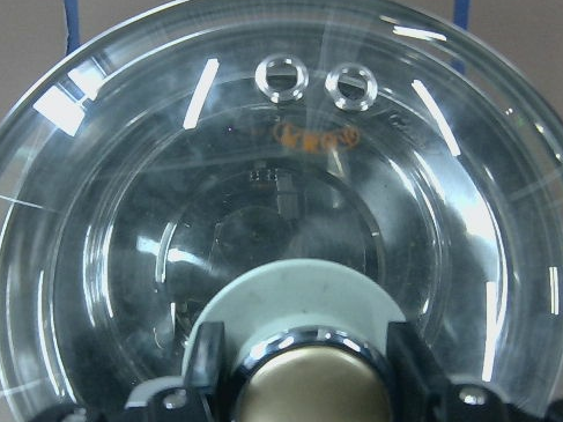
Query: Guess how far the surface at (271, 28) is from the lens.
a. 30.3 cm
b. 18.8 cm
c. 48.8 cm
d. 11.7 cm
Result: b.
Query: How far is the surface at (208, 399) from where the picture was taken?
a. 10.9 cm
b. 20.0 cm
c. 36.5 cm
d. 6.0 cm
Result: a.
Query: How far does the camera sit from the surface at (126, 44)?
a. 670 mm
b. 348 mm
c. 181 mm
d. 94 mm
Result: c.
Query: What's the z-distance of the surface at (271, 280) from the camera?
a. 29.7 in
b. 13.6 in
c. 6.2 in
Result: c.
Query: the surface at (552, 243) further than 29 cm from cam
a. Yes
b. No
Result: b.
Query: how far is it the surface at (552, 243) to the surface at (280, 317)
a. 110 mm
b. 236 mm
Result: a.
